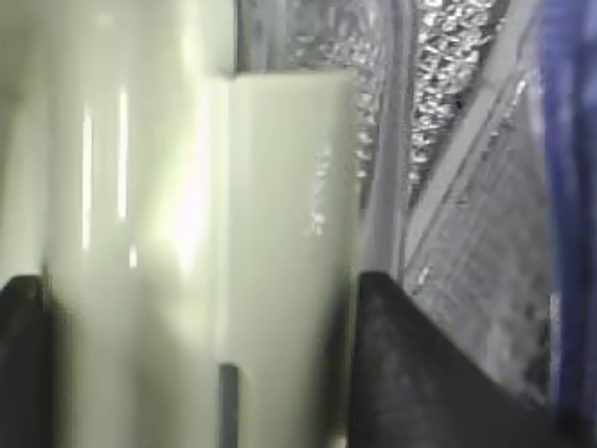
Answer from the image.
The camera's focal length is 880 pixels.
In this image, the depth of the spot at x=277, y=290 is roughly 96 mm.
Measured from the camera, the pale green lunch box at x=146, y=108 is 89 mm away.
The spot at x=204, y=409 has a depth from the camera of 96 mm.
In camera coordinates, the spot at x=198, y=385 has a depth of 95 mm.
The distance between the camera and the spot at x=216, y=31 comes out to 88 mm.
